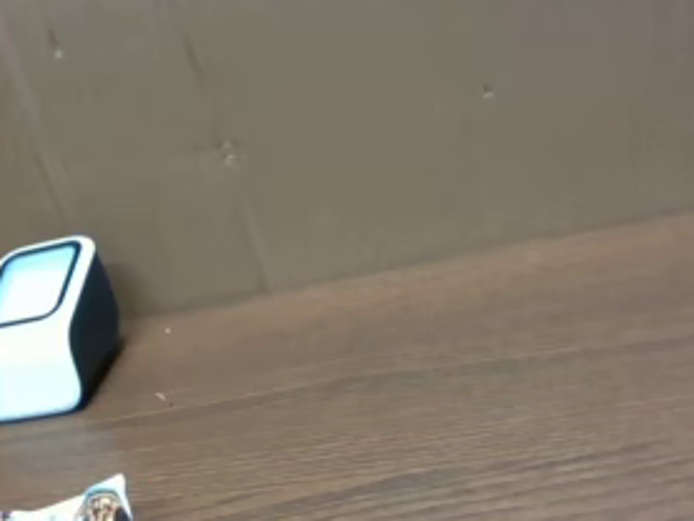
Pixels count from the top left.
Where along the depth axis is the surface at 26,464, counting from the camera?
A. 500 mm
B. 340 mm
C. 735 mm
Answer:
A
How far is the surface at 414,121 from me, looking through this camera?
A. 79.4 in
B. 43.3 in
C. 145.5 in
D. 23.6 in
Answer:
D
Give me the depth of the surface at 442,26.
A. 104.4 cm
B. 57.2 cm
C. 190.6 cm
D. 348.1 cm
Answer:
B
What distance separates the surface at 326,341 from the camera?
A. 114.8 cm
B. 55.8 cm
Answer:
B
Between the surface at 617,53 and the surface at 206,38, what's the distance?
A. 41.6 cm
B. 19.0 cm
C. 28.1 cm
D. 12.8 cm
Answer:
C
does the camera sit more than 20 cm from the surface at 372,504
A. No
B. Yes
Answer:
B
